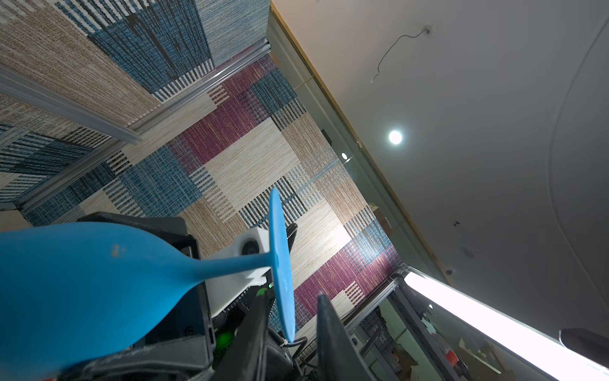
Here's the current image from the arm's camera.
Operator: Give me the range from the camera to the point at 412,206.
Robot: About 257.3 cm.
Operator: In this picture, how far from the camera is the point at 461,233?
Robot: Its depth is about 214.3 cm.
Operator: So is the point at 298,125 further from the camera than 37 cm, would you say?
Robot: Yes.
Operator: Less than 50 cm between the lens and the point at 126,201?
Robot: No.
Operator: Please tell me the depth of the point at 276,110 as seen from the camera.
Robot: Close to 82.4 cm.
